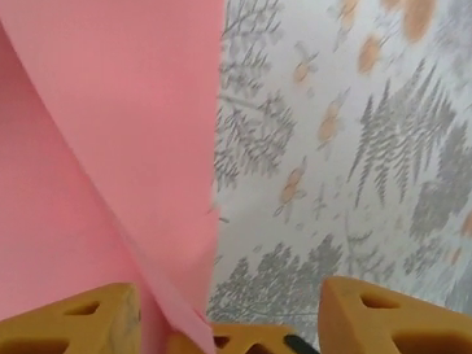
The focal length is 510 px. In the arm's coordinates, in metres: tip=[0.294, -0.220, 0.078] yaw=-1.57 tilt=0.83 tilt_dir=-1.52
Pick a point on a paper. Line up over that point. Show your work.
Paper: pixel (49, 43)
Where the gripper would land: (40, 180)
Gap right in the picture ≈ 0.008 m
Gap up in the picture ≈ 0.036 m
Picture right, in the arm's axes = (cos(yaw), sin(yaw)) = (cos(-1.57), sin(-1.57)) = (0.001, -1.000)
Picture up, in the arm's axes = (-sin(yaw), cos(yaw)) = (1.000, 0.001)
Move = gap right * picture right + gap up * picture up = 0.008 * (0.001, -1.000) + 0.036 * (1.000, 0.001) = (0.036, -0.008) m
Goal = tip + move = (0.294, -0.220) + (0.036, -0.008) = (0.330, -0.228) m
Length of the move = sqrt(0.036^2 + (-0.008)^2) = 0.037 m
Lined up to begin with (within 0.02 m)? 0.037 >= 0.02, so no
